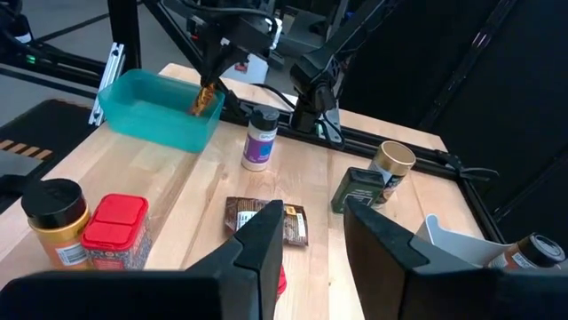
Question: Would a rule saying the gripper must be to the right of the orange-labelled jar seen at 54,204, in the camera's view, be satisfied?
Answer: Yes.

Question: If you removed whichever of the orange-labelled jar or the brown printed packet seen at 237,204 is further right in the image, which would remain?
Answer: The orange-labelled jar.

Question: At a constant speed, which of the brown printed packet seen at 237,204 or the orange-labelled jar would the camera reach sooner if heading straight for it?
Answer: The orange-labelled jar.

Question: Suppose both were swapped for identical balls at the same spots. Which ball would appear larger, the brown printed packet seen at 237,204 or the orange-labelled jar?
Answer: The orange-labelled jar.

